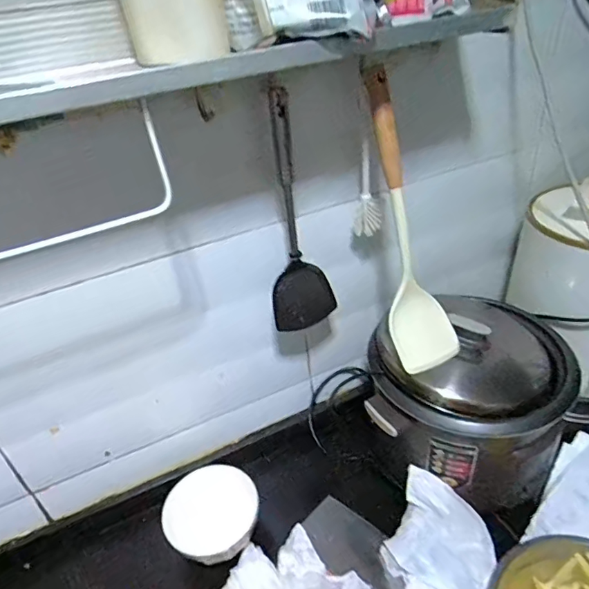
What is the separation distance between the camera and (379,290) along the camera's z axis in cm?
76.3

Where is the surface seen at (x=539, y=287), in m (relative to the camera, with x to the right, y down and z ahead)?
(0.527, -0.016, 1.019)

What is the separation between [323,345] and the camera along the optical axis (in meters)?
0.804

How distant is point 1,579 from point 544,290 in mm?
1108

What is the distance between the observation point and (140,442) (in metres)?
0.730

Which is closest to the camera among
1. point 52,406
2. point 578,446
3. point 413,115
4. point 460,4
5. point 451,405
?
point 460,4

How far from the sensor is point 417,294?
0.629 metres

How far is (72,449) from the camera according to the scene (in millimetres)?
681

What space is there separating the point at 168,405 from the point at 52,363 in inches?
7.07

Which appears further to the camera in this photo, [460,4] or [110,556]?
[110,556]

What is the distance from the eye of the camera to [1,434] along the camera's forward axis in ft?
2.044

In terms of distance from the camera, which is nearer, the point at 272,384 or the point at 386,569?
the point at 386,569

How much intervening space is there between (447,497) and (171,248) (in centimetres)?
49.4

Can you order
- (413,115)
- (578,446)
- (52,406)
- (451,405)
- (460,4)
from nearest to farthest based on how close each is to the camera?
(460,4) < (451,405) < (52,406) < (578,446) < (413,115)

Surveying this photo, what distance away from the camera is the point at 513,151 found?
2.546 feet

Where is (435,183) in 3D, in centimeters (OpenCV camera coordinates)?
(28.6, -22.6, 96.2)

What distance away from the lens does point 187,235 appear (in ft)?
1.932

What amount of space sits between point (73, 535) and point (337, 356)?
20.43 inches

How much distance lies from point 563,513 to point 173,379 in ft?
1.944

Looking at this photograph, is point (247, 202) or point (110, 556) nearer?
point (247, 202)

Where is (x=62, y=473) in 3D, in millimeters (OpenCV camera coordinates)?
(-343, 265, 700)

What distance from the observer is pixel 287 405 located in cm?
83.2

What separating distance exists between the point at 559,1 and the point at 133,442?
91.5cm
